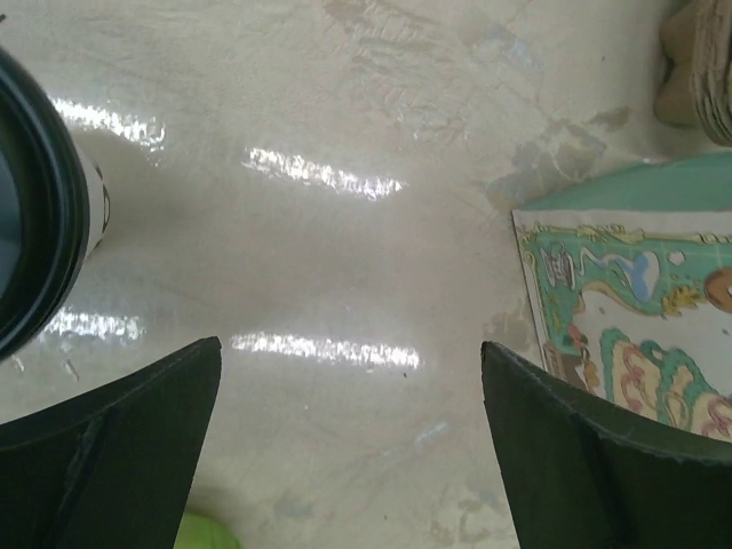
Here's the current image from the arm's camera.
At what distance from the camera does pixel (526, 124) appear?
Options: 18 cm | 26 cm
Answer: 26 cm
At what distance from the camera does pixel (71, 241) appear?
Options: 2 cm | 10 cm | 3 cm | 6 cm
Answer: 10 cm
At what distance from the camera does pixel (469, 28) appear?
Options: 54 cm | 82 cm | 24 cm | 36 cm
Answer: 24 cm
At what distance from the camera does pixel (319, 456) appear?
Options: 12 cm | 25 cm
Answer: 25 cm
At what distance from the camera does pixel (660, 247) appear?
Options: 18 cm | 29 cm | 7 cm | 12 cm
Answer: 18 cm
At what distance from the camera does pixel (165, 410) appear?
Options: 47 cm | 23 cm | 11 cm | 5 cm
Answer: 11 cm
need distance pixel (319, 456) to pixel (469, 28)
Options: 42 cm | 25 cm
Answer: 25 cm
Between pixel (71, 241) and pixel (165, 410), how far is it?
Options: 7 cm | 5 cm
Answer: 5 cm
